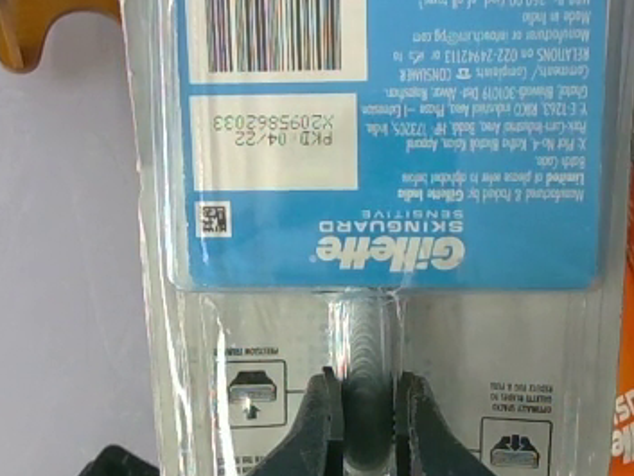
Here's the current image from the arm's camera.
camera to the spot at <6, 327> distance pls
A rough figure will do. approximately 0.72 m
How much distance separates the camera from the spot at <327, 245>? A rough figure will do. approximately 0.14 m
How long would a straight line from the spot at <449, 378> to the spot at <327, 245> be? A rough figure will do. approximately 0.04 m
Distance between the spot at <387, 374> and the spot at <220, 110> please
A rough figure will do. approximately 0.06 m
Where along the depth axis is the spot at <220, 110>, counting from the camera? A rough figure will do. approximately 0.14 m
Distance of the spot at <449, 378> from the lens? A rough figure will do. approximately 0.14 m
